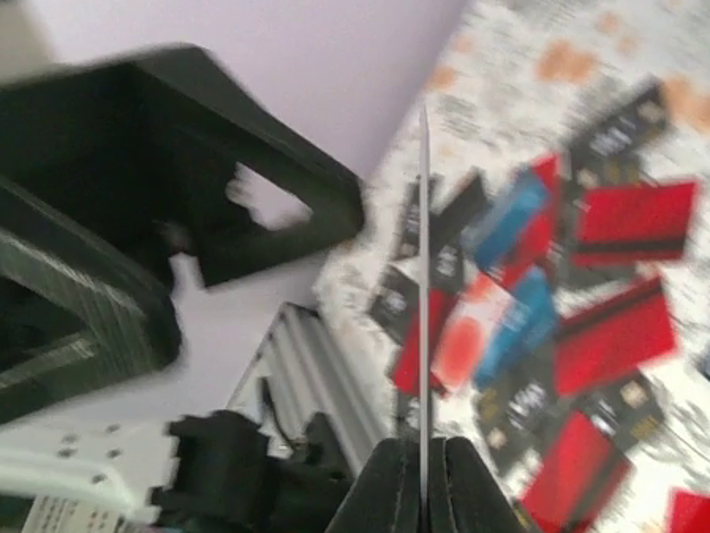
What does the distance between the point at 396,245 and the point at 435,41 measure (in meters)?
0.256

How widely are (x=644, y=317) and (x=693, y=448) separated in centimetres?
8.0

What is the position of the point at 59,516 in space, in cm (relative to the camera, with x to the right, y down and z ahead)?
(-47.0, 39.9, 115.7)

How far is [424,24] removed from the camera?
0.742 meters

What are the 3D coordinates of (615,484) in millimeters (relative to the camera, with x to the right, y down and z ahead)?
(139, 116, 353)

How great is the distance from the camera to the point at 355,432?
605 millimetres

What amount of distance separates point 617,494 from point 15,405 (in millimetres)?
308

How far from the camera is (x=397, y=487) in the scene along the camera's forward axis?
77 millimetres

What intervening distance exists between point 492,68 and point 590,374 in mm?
343

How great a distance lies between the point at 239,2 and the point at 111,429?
0.429 metres

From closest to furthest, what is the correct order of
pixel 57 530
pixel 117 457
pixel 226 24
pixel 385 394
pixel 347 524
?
pixel 347 524 < pixel 117 457 < pixel 385 394 < pixel 226 24 < pixel 57 530

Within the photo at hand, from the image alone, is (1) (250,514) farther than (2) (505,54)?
No

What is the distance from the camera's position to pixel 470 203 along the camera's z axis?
0.575m

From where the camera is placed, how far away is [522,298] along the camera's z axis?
47.1cm

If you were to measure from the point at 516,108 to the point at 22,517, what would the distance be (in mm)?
1192

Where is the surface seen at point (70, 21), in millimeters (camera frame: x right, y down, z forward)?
(-267, -232, 655)

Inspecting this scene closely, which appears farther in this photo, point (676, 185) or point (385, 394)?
point (385, 394)

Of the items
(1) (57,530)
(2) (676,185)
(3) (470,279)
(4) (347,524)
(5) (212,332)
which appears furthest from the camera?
(1) (57,530)

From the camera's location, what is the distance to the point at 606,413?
375mm

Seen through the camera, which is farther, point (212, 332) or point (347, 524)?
point (212, 332)

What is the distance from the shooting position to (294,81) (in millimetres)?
733

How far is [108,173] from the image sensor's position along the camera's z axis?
164mm

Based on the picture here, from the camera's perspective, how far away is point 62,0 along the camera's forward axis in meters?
0.646
